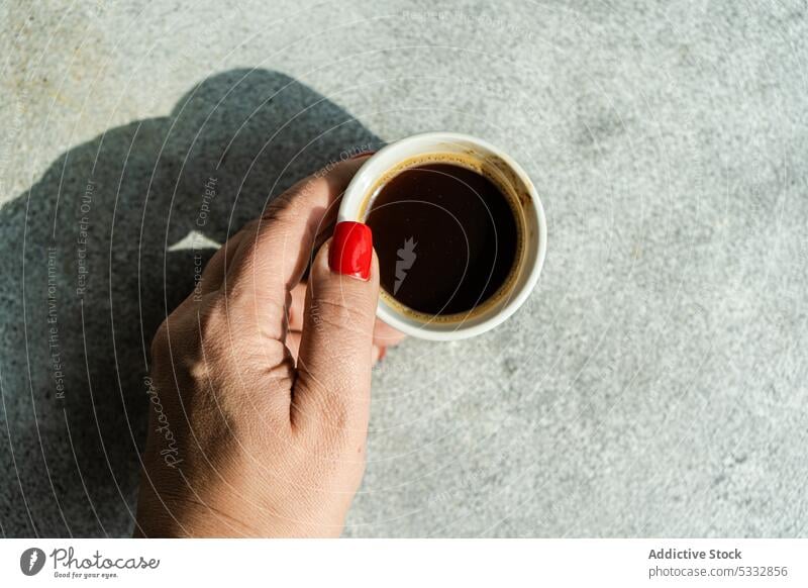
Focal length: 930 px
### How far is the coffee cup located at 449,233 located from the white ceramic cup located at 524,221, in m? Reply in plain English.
As the crow flies, the coffee cup located at 449,233 to the white ceramic cup located at 524,221 is 0.025 metres.

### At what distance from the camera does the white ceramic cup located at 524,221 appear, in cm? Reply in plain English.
In this image, the depth of the white ceramic cup located at 524,221 is roughly 28.6 centimetres.

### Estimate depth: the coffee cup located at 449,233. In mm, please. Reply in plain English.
The coffee cup located at 449,233 lies at roughly 295 millimetres from the camera.

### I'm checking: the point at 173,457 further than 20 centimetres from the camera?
yes

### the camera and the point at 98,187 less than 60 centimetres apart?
yes

